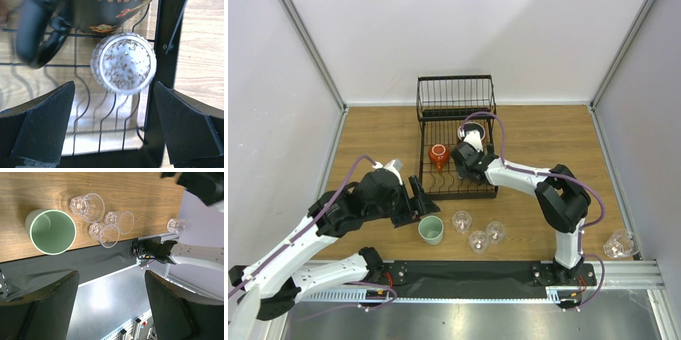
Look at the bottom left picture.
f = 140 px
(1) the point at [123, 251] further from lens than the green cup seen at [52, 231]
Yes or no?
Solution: Yes.
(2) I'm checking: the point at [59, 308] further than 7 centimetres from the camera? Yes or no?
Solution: Yes.
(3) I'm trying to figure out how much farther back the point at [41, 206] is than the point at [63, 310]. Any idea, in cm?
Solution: 19.6 centimetres.
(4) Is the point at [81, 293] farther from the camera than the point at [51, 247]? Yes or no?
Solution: Yes.
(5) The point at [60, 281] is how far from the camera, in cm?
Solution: 10.8 centimetres.
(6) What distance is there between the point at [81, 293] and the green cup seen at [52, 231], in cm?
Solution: 23.0 centimetres.
